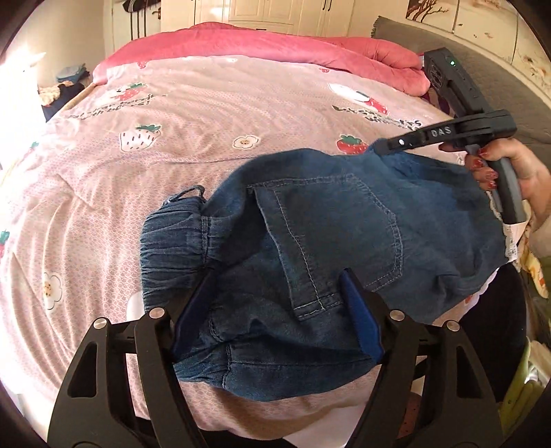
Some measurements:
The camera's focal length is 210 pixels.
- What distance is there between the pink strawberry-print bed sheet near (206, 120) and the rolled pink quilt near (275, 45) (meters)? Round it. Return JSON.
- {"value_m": 0.53}
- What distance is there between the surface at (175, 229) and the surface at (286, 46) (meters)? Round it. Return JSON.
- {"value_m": 0.75}
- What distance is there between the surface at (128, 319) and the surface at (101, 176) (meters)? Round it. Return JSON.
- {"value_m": 0.16}
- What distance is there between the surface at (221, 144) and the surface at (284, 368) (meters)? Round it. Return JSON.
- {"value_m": 0.24}
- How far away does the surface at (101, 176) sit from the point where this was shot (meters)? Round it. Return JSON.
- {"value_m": 0.17}
